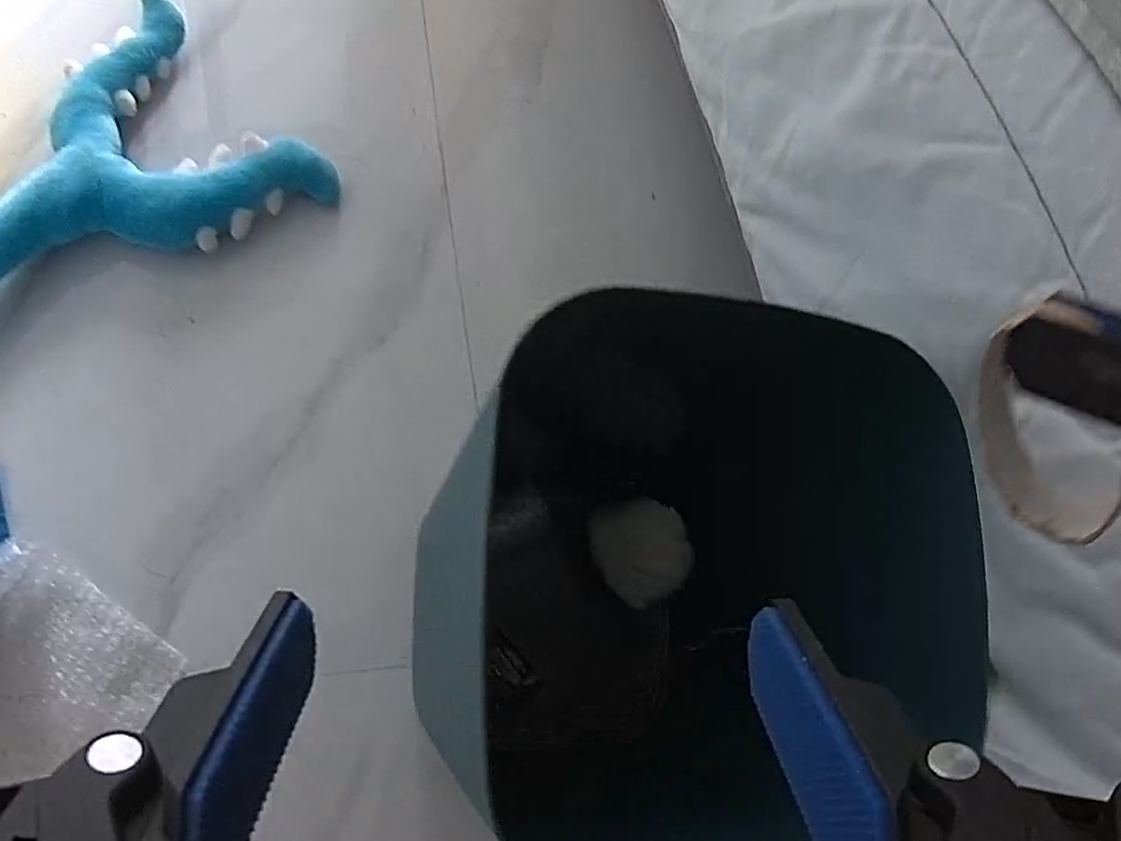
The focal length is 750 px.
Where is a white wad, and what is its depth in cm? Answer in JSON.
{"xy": [641, 554], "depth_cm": 49.9}
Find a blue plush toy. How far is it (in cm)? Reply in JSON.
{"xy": [113, 195], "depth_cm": 46.5}
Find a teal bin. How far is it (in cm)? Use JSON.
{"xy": [959, 582], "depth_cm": 29.0}
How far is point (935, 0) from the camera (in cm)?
27.4
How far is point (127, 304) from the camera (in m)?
0.487
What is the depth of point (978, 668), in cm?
27.0
